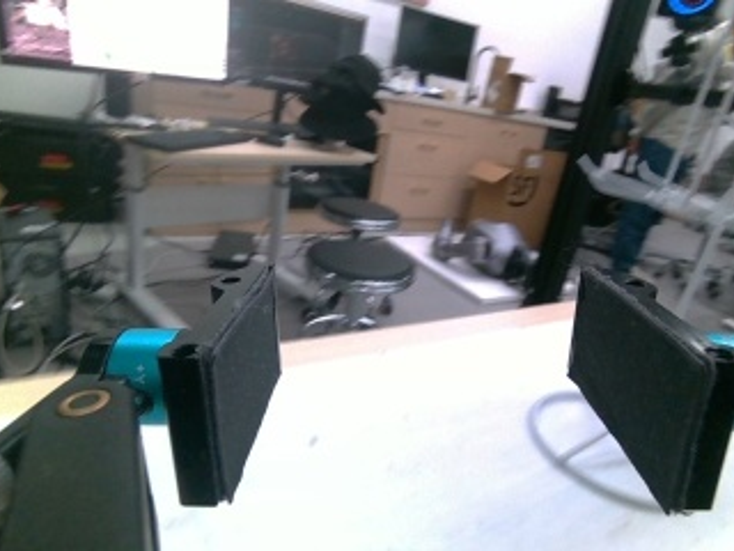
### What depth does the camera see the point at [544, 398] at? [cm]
47.9 cm

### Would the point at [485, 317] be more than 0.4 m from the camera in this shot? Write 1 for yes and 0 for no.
1

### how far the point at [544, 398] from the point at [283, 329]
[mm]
1429 mm

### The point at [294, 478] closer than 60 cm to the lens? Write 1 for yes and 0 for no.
1

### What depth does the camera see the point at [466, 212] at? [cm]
348.2 cm

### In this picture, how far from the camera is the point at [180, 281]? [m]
2.076 m

